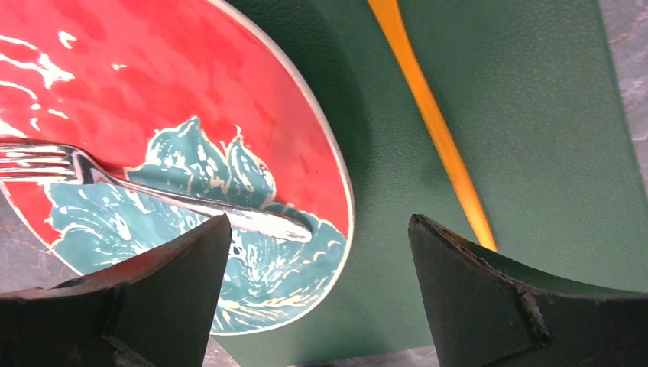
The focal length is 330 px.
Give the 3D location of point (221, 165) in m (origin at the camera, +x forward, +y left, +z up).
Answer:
(0.175, 0.053, 0.010)

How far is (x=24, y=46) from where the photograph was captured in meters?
0.15

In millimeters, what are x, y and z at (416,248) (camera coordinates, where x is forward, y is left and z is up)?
(139, -40, -27)

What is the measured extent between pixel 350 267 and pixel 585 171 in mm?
131

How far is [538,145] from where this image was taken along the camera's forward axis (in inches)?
5.78

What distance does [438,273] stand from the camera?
0.369 feet

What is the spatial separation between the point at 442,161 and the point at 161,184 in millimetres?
155

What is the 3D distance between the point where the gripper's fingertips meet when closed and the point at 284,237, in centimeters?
3.7

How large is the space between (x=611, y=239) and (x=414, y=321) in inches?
4.64

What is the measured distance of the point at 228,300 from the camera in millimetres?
219

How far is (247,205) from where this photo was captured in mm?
184

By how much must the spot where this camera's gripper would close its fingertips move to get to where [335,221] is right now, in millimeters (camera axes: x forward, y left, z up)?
(10, -8, -1)

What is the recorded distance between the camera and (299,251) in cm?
18.4

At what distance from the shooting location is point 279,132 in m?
0.15

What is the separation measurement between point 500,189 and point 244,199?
0.433ft

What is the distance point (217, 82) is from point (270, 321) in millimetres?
145

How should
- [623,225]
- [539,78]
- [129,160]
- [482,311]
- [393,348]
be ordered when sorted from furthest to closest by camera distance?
[393,348], [129,160], [623,225], [539,78], [482,311]

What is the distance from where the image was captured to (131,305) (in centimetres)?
7.3

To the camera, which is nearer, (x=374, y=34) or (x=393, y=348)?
(x=374, y=34)

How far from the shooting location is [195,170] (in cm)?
18.1

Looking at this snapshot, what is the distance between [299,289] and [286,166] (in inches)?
3.02

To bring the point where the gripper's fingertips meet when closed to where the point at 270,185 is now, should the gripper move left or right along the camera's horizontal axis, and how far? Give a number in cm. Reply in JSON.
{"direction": "left", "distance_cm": 2.5}

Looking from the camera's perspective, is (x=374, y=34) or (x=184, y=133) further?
(x=184, y=133)

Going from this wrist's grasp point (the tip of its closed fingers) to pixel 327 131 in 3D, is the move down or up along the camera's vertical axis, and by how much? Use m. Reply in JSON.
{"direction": "up", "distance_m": 0.038}

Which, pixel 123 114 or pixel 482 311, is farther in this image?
pixel 123 114

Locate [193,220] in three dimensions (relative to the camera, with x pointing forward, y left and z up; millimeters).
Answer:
(200, 78, -22)

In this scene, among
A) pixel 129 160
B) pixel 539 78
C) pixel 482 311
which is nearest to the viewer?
pixel 482 311
